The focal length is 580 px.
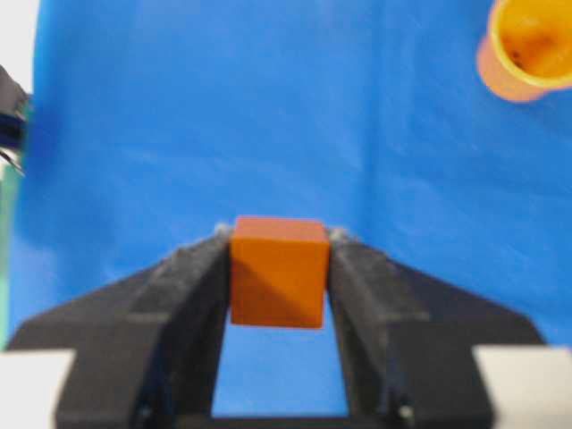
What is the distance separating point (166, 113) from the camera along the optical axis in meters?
0.39

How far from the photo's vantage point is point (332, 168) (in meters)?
0.37

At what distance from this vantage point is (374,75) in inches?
14.70

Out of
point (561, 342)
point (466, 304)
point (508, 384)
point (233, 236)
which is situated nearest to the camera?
point (508, 384)

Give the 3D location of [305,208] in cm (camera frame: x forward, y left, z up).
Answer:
(37.5, -1.5, 0.9)

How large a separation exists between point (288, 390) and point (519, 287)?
159mm

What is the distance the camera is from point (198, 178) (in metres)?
0.38

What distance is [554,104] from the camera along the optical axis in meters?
0.36

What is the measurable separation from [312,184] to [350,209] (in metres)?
0.03

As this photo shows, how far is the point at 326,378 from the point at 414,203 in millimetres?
125

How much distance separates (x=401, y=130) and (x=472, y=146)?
0.04 meters

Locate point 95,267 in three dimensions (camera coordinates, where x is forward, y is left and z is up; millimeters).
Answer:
(386, 124, -30)

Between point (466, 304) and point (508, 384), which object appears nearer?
point (508, 384)

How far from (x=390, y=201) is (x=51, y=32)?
24.5 cm

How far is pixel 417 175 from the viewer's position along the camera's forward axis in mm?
369

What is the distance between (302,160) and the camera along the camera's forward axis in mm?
376

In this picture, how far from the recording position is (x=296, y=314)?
0.15 metres

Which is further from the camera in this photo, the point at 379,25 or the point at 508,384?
the point at 379,25

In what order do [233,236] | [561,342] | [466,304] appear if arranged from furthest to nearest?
[561,342] > [233,236] > [466,304]

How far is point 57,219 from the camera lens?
38.5 cm

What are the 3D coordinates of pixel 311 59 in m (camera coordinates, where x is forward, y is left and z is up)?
(0.378, -0.019, 0.106)

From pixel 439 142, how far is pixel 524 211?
0.07 meters

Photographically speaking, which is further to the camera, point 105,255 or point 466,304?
point 105,255
